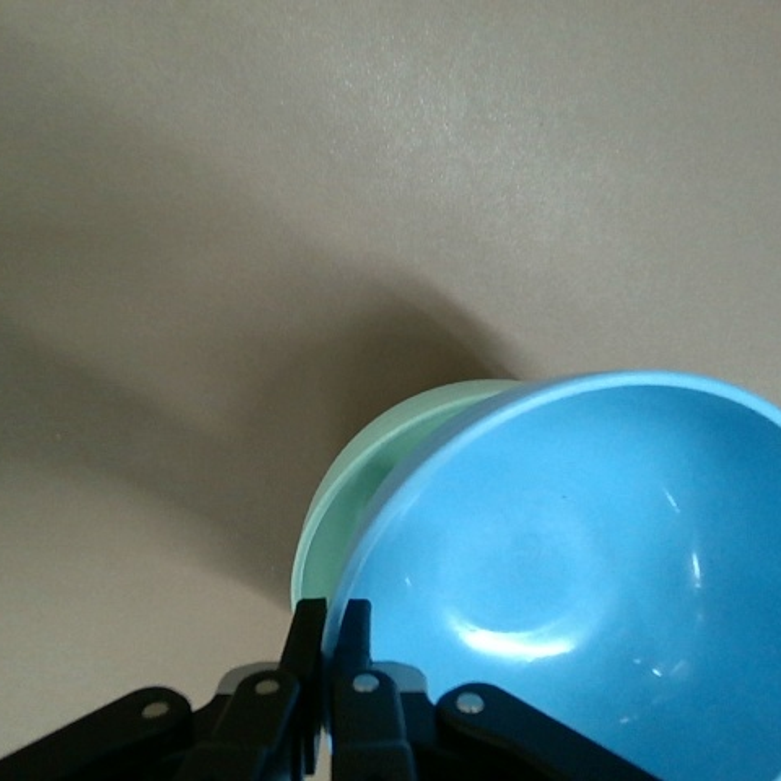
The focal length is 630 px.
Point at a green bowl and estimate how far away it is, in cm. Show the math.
Pixel: (355, 475)
Opposite edges: (292, 572), (461, 382)
Span in pixels = sqrt((461 - 292)^2 + (572 - 382)^2) = 254 px
True span ≈ 7.9 cm
Depth = focal length * true span / span in pixels = 630 * 7.9 / 254 = 19.6 cm
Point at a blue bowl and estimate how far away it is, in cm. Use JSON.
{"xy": [630, 549], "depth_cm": 17.6}
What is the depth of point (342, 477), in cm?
18.5
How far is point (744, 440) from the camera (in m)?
0.143
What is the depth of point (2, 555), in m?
0.234
